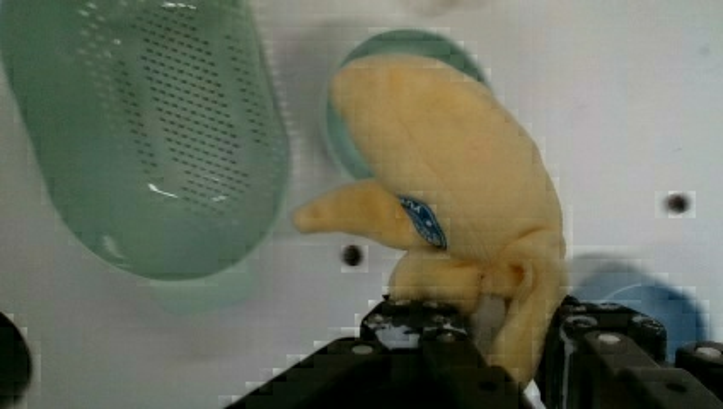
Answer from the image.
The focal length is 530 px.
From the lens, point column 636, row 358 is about 10.9 cm away.
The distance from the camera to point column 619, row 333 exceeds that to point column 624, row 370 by 2.4 cm.
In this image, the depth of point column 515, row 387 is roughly 8.5 cm.
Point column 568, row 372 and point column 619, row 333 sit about 1.6 cm from each other.
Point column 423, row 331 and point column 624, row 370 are 4.1 cm apart.
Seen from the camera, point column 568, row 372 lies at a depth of 13.0 cm.
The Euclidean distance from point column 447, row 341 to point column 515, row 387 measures 2.9 cm.
